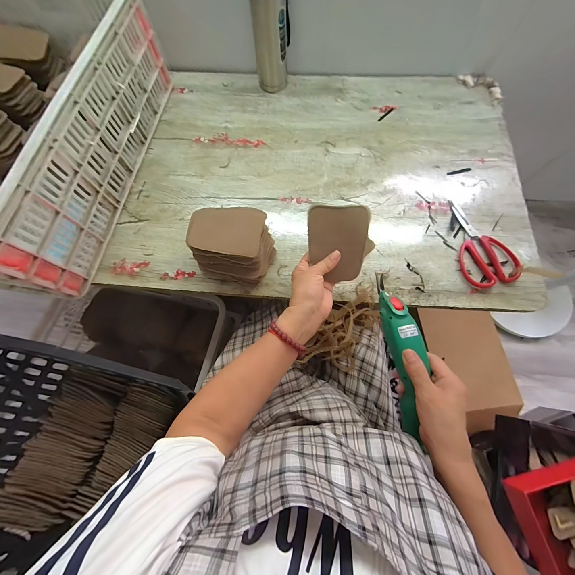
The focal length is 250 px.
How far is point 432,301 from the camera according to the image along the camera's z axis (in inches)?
18.30

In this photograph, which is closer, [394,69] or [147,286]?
[147,286]

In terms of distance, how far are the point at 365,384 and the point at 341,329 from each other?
103 mm

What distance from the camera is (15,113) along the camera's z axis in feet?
1.76

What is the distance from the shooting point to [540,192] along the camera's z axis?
98.5 centimetres

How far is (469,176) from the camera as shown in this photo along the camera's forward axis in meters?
0.55

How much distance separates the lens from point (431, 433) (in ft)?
0.96

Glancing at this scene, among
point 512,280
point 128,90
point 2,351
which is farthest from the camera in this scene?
point 2,351

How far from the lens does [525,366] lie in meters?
0.96

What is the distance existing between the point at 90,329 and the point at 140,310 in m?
0.16

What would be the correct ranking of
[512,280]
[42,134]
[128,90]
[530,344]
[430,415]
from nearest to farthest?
[430,415] → [42,134] → [512,280] → [128,90] → [530,344]

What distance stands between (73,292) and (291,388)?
17.05 inches

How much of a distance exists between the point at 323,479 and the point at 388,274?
0.37 metres

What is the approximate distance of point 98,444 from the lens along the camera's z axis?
549 millimetres

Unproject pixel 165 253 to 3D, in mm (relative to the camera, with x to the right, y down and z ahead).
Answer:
(-244, -68, 504)

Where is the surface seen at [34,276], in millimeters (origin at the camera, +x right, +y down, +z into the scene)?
(-388, -16, 385)

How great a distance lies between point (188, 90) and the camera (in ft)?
2.17

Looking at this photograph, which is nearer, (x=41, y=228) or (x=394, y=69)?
(x=41, y=228)

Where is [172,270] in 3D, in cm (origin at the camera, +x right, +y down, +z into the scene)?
(-22.7, -3.4, 49.5)

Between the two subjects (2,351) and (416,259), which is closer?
(416,259)

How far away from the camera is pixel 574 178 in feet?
3.31

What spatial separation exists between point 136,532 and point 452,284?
53.5cm

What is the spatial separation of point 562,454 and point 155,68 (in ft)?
4.84
